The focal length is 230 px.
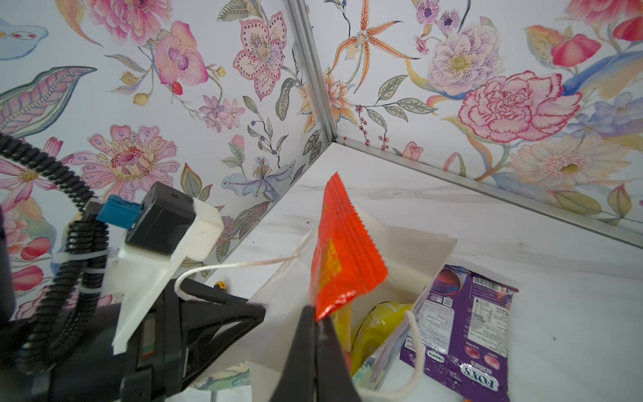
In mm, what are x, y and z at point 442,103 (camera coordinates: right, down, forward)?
(271, -171, 470)

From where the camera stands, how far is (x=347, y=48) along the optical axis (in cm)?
52.6

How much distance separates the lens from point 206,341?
7.78 inches

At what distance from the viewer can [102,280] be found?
5.35 inches

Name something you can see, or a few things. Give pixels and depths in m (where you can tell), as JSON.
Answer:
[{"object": "yellow pouch", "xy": [379, 323], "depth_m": 0.298}, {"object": "orange-red pouch", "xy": [344, 257]}]

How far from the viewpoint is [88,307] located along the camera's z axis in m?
0.14

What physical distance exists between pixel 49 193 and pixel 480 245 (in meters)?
0.74

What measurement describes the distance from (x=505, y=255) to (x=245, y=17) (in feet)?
2.18

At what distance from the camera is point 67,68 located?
32.4 cm

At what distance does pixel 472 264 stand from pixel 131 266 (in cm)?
49.4

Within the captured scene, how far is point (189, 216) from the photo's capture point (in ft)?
0.45

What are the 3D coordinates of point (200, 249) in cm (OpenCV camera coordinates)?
(-7.4, 3.7, 14.8)

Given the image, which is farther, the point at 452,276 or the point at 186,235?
the point at 452,276

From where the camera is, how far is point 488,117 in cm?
43.0

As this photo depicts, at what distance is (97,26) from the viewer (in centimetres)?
32.9

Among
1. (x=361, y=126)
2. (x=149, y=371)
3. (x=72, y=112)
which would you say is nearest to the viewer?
(x=149, y=371)

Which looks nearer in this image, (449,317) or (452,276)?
(449,317)

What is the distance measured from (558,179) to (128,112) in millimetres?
785
